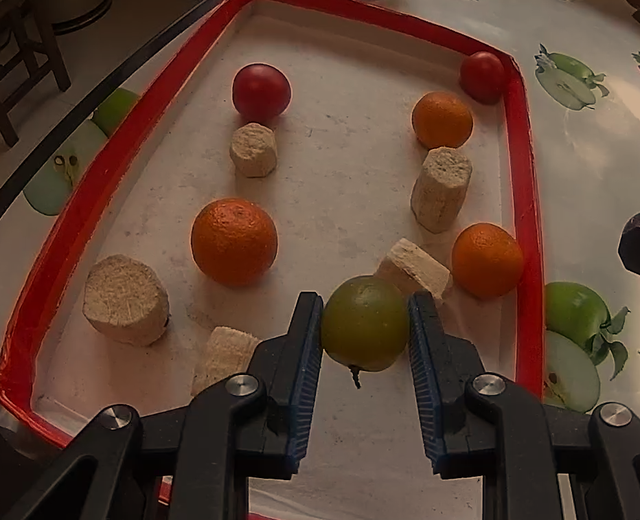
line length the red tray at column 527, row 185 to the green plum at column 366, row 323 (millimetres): 144
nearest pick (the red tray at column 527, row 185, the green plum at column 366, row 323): green plum
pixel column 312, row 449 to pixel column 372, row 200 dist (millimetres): 124
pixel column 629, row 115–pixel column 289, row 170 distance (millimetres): 313
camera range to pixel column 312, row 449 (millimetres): 158
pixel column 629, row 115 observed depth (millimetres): 290
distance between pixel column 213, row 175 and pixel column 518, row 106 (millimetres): 192
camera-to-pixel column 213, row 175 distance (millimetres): 210
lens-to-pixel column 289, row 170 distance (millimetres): 216
